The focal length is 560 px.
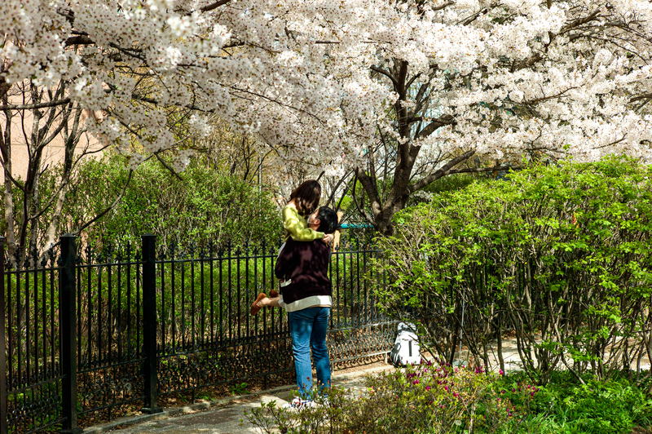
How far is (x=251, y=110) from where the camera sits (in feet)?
16.3

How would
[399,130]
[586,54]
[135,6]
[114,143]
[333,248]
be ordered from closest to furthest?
[135,6] < [114,143] < [333,248] < [399,130] < [586,54]

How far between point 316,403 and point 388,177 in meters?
9.28

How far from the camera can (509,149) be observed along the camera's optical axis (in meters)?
8.40

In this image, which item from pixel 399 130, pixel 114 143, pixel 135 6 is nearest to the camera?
pixel 135 6

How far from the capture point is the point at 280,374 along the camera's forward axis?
6.66m

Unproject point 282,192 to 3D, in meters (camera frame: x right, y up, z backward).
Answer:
(-1.05, 0.58, -13.38)

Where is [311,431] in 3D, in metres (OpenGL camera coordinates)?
(-0.08, -1.22, -3.17)

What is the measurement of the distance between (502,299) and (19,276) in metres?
3.96

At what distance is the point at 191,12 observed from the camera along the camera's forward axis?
3.62 metres

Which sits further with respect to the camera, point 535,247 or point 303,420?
point 535,247

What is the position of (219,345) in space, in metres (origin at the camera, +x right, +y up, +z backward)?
(-1.12, -1.35, -5.87)

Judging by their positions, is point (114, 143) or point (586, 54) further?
point (586, 54)

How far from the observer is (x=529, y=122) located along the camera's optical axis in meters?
8.59

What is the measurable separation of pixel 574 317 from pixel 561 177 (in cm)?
121

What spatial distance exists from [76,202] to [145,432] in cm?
493

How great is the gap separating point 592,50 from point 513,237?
7426mm

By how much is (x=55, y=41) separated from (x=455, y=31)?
5.11 metres

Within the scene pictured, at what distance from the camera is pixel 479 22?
8.77 meters

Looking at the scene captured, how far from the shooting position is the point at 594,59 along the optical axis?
9.20 m

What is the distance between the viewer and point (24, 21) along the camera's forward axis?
261 centimetres

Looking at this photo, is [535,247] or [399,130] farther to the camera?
[399,130]

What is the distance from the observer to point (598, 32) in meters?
9.07
